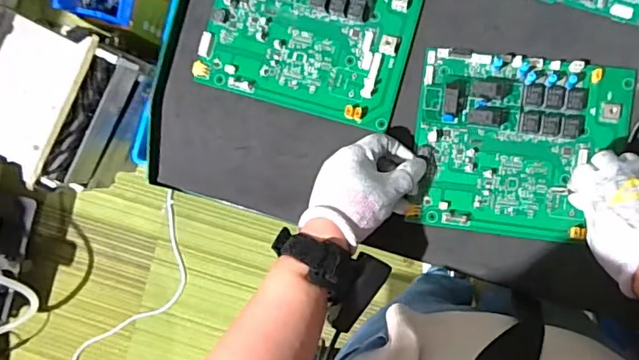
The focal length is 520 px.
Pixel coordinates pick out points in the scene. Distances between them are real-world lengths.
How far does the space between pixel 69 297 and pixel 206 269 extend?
37.8cm

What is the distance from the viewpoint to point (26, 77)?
1131mm

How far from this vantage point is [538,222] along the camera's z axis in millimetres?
468

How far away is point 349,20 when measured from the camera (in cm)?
51.7

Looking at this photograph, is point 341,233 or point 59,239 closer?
point 341,233

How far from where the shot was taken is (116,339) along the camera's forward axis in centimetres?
151.8

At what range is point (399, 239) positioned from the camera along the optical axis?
496 millimetres

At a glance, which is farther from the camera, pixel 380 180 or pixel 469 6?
pixel 469 6

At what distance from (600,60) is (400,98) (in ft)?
0.647

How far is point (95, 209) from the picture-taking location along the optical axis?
4.969 ft

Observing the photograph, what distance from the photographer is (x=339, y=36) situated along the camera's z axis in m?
0.519

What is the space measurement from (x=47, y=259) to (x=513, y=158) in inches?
54.71

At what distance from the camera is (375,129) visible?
1.668ft

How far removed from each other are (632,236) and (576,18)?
22.8 cm

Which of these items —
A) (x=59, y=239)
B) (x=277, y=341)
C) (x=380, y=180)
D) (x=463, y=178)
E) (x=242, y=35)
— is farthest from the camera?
(x=59, y=239)

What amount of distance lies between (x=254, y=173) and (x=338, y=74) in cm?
13.0

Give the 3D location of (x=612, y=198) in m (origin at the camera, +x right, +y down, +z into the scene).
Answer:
(0.229, 0.014, 0.370)

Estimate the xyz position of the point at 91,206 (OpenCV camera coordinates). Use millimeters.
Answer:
(-599, 76, 1515)

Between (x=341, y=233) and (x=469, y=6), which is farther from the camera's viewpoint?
(x=469, y=6)

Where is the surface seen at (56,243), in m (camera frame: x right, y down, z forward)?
(-0.684, 0.174, 1.511)

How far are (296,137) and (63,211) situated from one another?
1.189 meters

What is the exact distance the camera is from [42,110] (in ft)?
3.750

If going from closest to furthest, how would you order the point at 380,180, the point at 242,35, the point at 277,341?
the point at 277,341, the point at 380,180, the point at 242,35
